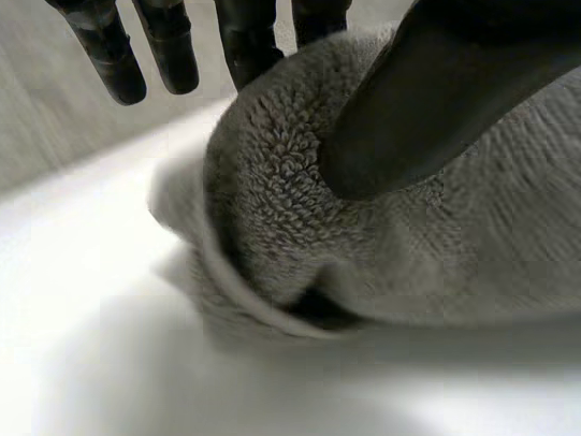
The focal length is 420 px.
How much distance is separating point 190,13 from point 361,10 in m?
0.455

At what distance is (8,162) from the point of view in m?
0.568

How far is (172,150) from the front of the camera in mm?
571

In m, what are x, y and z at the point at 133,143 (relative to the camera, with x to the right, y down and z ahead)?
(-0.242, -0.116, 0.660)

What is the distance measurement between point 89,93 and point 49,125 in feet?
0.237

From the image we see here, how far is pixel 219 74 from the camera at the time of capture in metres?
0.770

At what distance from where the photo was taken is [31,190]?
56.9 cm

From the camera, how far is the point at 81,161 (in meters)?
0.631

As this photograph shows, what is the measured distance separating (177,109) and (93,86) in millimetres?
138

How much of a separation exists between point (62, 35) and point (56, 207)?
0.881 ft

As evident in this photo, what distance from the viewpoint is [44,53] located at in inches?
22.67

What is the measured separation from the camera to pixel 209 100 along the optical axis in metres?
0.763

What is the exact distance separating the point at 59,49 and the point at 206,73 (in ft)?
0.774

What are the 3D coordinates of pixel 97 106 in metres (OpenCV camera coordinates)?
(-0.287, -0.166, 0.633)

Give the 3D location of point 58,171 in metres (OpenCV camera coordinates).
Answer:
(-0.331, -0.067, 0.612)

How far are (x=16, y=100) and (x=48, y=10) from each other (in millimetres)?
129

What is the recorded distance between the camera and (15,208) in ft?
1.694

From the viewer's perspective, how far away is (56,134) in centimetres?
60.3
